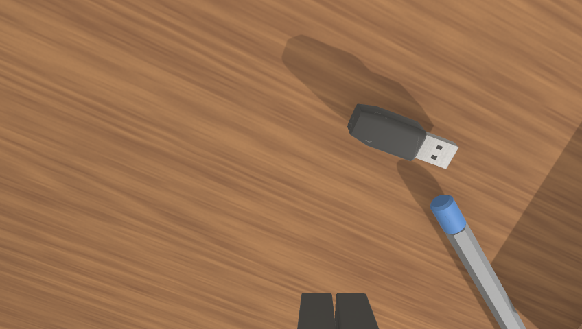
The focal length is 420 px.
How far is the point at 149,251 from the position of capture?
16.0cm

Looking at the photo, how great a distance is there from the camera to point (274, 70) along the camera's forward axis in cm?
13.1

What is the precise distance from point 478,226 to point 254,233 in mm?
82

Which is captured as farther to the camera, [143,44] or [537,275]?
[537,275]

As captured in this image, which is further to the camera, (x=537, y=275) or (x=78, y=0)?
(x=537, y=275)

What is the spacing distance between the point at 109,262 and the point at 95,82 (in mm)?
71

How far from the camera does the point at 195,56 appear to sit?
0.425 feet

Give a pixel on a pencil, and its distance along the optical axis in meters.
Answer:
(475,261), 0.150 meters

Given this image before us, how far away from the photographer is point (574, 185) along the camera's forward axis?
0.15 m

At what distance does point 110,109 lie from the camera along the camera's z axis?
0.450ft

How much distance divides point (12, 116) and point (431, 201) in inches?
5.71

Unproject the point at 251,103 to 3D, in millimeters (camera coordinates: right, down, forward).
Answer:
(-13, -20, 136)

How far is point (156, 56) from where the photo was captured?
130 mm

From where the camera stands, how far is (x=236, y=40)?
0.418 ft

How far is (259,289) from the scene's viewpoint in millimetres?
167

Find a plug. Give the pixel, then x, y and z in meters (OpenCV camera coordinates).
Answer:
(399, 136), at (0.032, -0.009, 0.126)

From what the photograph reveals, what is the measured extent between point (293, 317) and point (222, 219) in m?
0.05

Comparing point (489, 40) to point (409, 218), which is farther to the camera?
point (409, 218)

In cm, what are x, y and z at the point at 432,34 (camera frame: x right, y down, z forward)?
(4.2, -3.9, 12.6)
